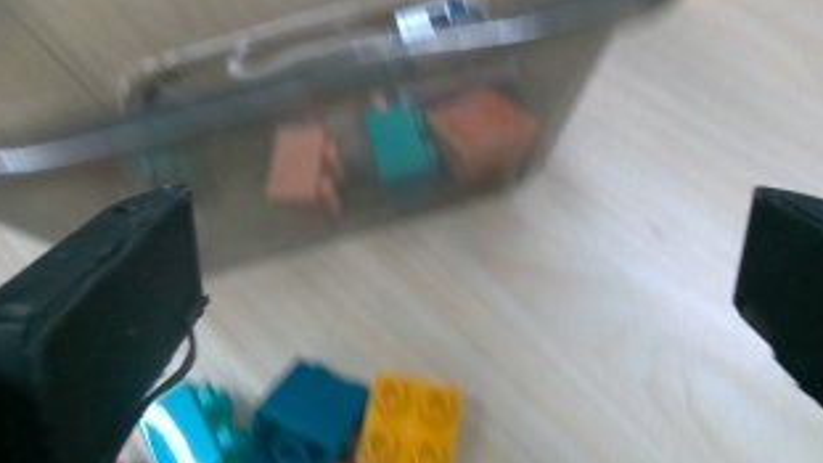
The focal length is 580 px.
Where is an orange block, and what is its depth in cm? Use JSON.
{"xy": [485, 130], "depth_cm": 19.7}
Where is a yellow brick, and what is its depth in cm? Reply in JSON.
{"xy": [408, 437], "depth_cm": 19.2}
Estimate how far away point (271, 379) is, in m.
0.223
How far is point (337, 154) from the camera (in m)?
0.176
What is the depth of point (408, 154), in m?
0.194
